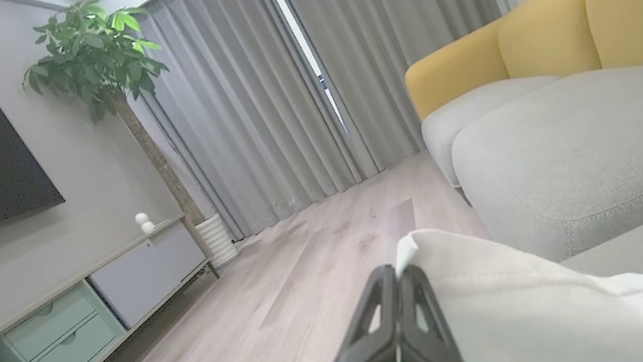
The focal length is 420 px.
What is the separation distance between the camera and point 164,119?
3.988m

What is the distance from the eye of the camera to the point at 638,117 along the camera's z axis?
0.623 metres

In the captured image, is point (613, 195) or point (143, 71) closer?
point (613, 195)

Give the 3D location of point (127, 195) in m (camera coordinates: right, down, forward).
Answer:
(-1.325, 0.119, 3.161)

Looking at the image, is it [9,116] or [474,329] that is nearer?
[474,329]

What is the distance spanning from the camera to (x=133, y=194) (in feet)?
10.611

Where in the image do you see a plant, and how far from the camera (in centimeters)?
(98, 55), 301.7 centimeters

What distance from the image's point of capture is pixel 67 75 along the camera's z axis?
3.022 m

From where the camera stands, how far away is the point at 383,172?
3710mm

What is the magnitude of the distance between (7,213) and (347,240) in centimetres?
162.9

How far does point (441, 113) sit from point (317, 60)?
171.6 centimetres

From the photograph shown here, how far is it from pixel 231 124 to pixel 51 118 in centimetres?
132.2

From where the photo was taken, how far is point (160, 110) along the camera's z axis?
3980mm

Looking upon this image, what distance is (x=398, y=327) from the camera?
0.253 ft

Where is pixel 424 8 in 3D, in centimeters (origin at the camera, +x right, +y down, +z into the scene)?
(82.8, -136.8, 343.0)

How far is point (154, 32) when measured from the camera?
12.637 ft

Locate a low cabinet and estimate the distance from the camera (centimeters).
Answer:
(21, 346), 166.5 centimeters

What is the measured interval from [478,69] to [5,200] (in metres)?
2.615

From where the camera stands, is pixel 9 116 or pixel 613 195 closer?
pixel 613 195
